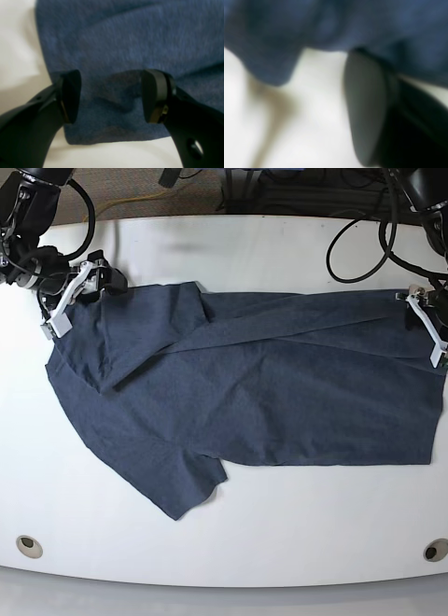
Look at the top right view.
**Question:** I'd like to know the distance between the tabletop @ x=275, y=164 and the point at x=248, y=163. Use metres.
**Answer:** Looks like 0.017 m.

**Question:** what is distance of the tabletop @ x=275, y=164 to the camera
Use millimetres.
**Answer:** Looks like 149 mm.

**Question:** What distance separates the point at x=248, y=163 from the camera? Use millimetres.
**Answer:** Roughly 153 mm.

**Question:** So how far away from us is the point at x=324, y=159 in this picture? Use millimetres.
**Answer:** I'd estimate 141 mm.

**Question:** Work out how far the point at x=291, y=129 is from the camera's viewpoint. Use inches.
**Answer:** I'd say 5.6 in.

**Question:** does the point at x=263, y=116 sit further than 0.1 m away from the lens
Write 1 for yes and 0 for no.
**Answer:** 1

